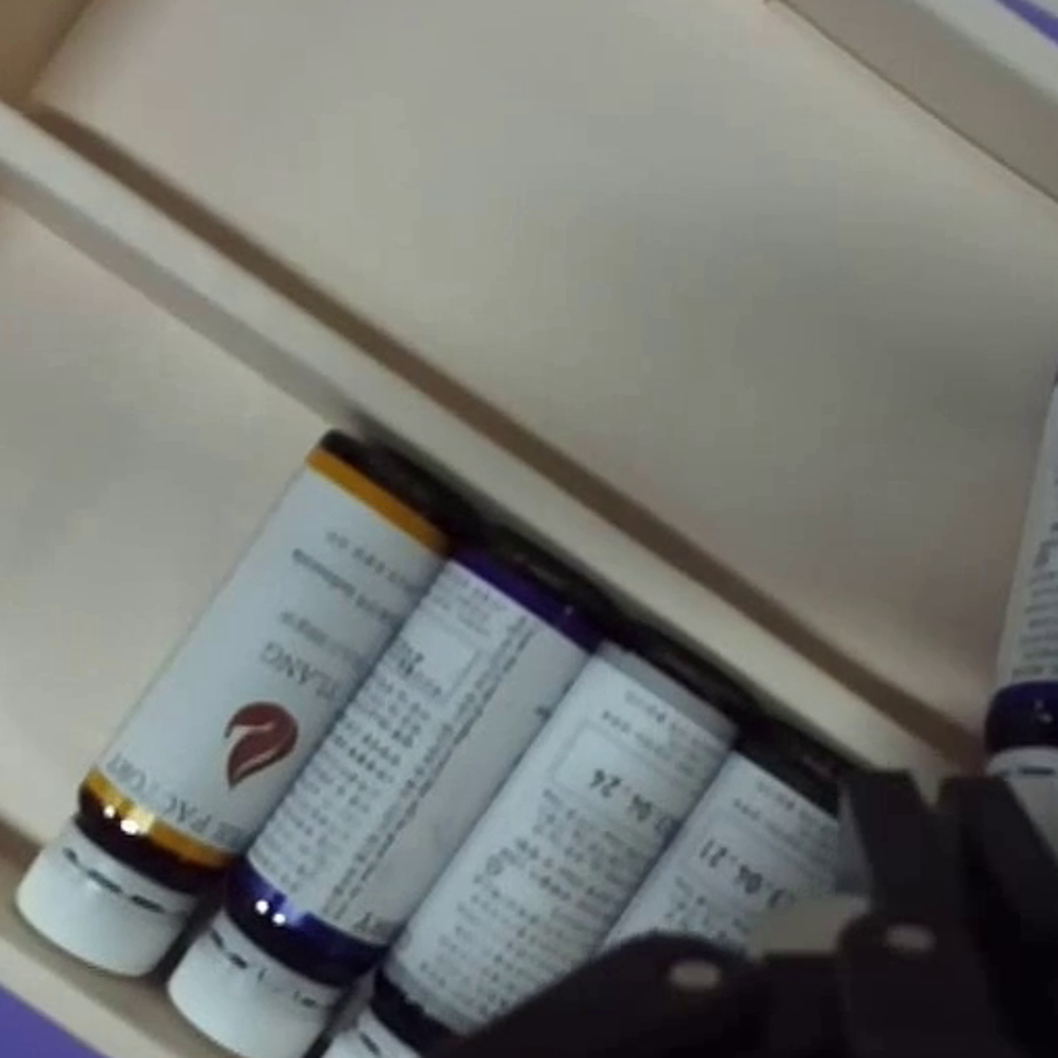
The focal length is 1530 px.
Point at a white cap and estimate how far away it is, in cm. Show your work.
Location: (103, 913)
Edges: (31, 867), (170, 947)
Span in pixels = √((170 − 31)² + (947 − 867)²) = 160 px
Actual span ≈ 2.1 cm
Depth = focal length × actual span ÷ span in pixels = 1530 × 2.1 ÷ 160 = 20.1 cm
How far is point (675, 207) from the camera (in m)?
0.227
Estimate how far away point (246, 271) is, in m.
0.223
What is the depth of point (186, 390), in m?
0.223
